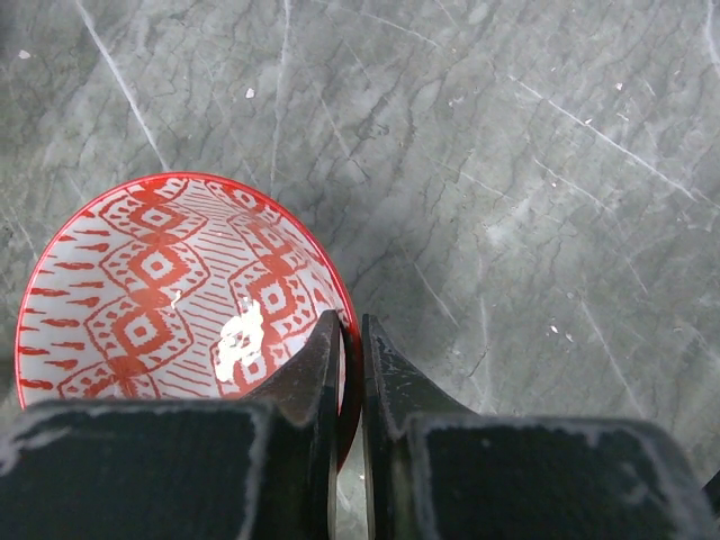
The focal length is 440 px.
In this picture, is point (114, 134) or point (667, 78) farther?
point (114, 134)

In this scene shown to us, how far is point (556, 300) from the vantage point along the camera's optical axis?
180mm

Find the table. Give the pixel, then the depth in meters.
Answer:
[506,203], 0.180 meters

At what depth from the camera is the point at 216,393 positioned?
3.31 inches

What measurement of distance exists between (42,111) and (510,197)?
0.211m

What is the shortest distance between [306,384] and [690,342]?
0.550 feet

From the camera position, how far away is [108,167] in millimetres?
195

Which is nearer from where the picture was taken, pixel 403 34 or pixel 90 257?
pixel 90 257

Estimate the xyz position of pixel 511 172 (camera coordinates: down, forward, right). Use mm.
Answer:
(-41, 179, 62)

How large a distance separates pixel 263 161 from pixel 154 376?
0.098m

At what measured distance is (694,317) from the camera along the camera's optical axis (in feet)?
0.574

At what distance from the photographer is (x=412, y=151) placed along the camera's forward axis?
183 mm

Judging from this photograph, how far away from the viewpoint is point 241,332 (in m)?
0.178

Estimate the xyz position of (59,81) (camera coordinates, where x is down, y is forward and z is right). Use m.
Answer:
(-0.086, 0.196, -0.135)

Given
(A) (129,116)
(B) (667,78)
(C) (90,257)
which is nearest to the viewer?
(C) (90,257)

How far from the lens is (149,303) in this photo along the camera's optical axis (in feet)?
0.566

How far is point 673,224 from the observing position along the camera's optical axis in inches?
6.87

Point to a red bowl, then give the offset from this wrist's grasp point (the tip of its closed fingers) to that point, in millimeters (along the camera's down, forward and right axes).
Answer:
[169,293], offset (-11, 25, -77)

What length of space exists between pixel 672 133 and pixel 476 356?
11.8cm
